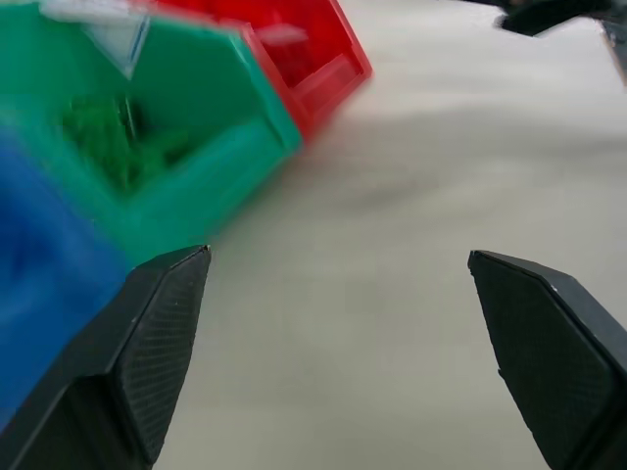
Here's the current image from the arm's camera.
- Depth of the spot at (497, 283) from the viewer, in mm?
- 88 millimeters
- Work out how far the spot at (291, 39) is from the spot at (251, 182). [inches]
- 6.4 inches
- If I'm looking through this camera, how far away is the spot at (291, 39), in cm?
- 29.7 centimeters
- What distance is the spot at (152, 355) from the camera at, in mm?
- 65 millimeters
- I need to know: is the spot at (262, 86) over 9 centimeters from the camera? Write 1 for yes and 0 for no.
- 1
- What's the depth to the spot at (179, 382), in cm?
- 7.8 centimeters
